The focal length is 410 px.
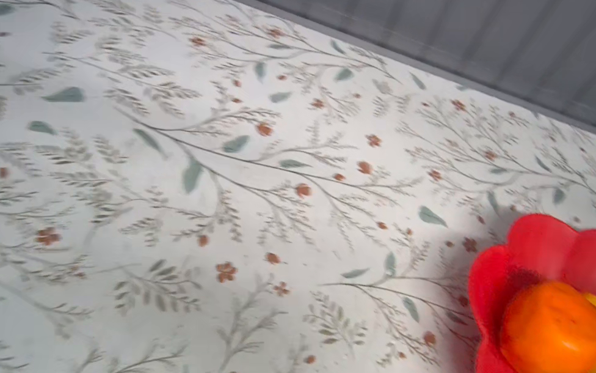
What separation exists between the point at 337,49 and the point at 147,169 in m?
0.28

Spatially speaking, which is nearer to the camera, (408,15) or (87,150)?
(87,150)

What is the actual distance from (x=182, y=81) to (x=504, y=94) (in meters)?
0.41

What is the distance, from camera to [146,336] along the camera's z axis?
28.3 centimetres

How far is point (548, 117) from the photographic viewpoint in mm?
542

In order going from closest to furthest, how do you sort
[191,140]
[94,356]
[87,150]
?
[94,356] < [87,150] < [191,140]

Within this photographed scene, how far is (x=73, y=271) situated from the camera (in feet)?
0.98

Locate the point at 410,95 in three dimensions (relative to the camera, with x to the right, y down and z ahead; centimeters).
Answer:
(13.8, -10.1, 50.2)

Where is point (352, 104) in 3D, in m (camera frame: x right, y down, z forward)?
(0.063, -0.083, 0.468)

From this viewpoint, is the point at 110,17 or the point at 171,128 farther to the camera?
the point at 110,17

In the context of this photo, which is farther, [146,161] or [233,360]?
[146,161]

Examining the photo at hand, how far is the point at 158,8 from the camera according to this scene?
48.6cm

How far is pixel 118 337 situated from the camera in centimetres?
27.9

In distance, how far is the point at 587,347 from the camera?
0.27 m

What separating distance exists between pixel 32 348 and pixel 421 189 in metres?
0.35

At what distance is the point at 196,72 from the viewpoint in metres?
0.44

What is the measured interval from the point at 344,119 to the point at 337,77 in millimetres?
61

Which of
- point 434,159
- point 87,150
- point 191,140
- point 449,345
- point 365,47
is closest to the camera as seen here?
point 449,345

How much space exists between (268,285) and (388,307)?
0.10m

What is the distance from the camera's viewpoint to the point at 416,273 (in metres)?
0.36

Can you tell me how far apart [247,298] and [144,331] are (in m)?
0.07

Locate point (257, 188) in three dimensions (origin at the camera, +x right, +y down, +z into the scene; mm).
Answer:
(-35, 4, 374)

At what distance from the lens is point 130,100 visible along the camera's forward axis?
0.40 m
